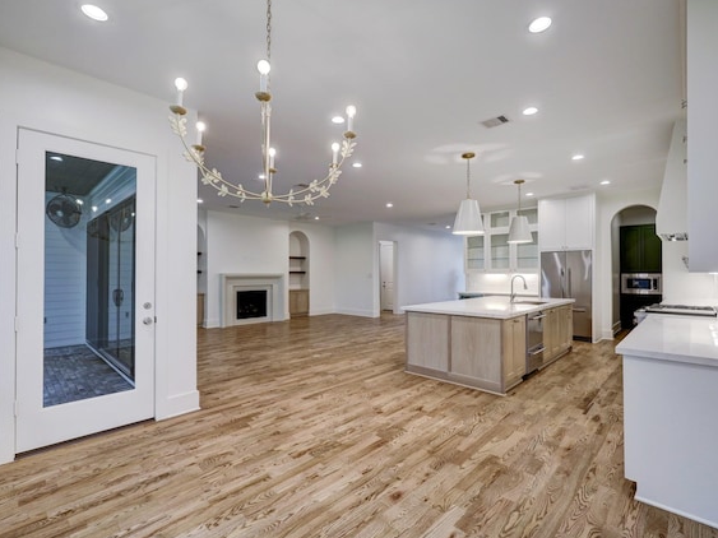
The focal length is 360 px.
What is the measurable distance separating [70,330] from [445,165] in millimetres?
4345

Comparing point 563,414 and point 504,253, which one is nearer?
point 563,414

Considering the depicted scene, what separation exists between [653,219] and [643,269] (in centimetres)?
102

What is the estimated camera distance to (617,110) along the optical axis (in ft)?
10.4

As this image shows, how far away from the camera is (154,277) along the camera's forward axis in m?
3.02

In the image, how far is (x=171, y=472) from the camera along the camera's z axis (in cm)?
228

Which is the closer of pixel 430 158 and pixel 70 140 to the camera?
pixel 70 140

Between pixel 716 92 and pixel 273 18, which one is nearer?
pixel 716 92

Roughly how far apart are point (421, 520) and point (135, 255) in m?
2.82

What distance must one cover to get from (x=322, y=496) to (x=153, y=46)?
299cm

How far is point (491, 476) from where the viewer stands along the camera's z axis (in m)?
2.22

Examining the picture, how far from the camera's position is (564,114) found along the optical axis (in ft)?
10.7

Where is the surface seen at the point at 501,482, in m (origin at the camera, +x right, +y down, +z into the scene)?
(0.87, 1.30, 2.15)

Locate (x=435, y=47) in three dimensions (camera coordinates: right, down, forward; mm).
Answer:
(501, -1447, 2315)

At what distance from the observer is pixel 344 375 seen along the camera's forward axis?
4344 mm

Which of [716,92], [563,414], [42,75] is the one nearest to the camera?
[716,92]

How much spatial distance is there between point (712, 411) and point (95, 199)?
4244mm

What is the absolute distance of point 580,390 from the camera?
3777 millimetres

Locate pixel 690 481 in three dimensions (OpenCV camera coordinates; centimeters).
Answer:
(172, 110, 183)

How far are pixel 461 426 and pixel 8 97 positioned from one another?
4.06 metres

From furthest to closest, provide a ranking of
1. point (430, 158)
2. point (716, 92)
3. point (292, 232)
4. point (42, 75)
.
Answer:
point (292, 232) → point (430, 158) → point (42, 75) → point (716, 92)

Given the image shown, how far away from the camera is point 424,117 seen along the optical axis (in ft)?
11.0

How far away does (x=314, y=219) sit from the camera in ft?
31.3
